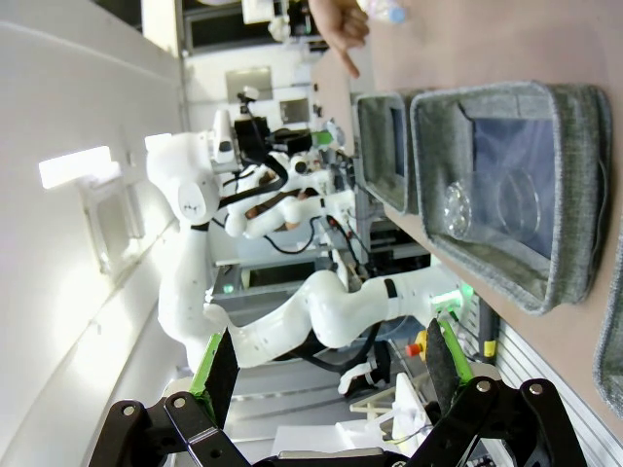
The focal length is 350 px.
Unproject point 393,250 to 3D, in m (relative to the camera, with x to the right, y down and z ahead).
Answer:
(0.474, 0.060, 2.024)

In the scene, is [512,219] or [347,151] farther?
[347,151]

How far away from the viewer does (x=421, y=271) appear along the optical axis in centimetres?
91.1

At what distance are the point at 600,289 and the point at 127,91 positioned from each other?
394.7 centimetres

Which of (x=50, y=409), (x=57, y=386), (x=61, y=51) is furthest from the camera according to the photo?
(x=61, y=51)

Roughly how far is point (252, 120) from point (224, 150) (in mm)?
79

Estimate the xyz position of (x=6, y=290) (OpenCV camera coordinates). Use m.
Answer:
(-1.571, 0.260, 1.344)

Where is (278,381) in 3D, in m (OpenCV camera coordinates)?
(-0.353, 1.550, 3.704)

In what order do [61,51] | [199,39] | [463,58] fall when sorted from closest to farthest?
[463,58]
[61,51]
[199,39]

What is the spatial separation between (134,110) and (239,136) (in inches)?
136.89

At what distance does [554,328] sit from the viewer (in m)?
0.348

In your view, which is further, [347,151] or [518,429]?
[347,151]

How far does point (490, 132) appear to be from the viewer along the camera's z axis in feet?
1.405

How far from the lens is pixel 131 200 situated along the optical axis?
10.354ft

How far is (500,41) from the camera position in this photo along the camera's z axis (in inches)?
14.11

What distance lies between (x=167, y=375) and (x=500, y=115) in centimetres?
365.4

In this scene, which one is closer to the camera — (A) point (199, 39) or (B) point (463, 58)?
(B) point (463, 58)

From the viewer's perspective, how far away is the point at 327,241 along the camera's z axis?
8.769ft

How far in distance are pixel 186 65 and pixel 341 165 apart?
15.089ft

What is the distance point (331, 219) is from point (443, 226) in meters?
1.725

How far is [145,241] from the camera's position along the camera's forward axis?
3.383 m

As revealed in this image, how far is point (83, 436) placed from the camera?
1679 mm

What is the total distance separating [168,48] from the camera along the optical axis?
4937mm
